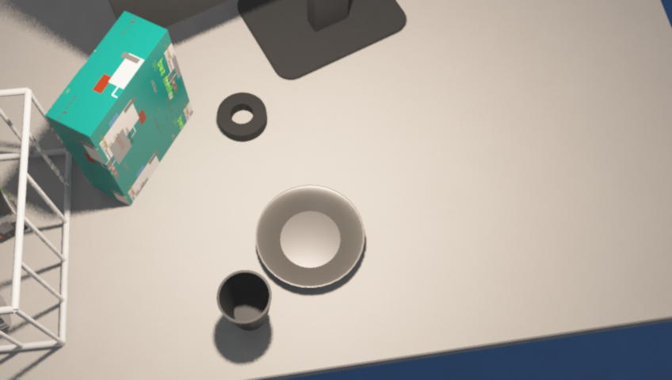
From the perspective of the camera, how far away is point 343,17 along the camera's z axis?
112.5cm

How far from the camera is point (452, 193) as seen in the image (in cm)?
102.8

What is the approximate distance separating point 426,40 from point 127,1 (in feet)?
1.470

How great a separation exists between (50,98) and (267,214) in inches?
14.54

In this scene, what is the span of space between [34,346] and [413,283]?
48.0 centimetres

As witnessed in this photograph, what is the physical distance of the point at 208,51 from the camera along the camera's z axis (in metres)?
1.114

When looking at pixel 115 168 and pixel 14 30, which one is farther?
pixel 14 30

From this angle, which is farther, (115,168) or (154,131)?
(154,131)

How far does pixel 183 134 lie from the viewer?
1057 mm

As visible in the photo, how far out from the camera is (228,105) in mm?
1055

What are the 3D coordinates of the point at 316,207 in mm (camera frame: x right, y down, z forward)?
(-26, 23, 1008)

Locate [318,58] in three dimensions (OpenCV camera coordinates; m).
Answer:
(-0.026, -0.194, 1.101)

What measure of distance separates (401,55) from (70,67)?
1.596 ft

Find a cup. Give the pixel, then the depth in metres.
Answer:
(245, 299), 0.958 metres

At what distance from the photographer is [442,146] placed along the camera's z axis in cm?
105.7

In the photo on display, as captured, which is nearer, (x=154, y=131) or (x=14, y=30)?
(x=154, y=131)

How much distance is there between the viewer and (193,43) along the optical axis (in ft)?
3.672

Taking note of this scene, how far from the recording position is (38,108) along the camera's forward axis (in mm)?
923
